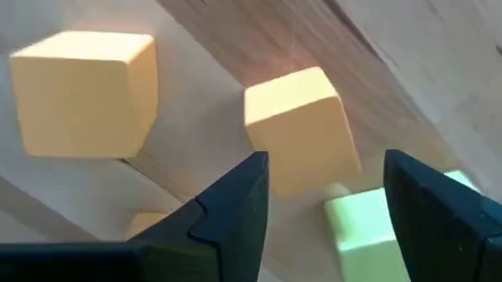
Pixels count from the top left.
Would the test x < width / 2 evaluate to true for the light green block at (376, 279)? no
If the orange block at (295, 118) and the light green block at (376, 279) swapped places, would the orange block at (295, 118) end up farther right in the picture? yes
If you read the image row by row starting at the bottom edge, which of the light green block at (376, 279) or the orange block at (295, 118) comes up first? the light green block
